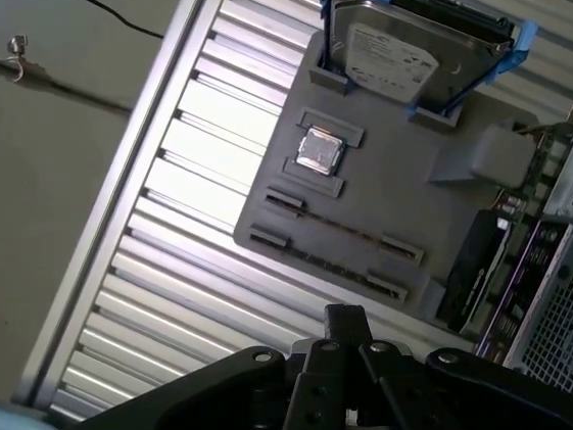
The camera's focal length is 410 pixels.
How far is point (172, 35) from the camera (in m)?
0.37
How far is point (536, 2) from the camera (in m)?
0.36
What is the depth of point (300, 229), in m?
0.36
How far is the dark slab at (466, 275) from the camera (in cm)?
30.5
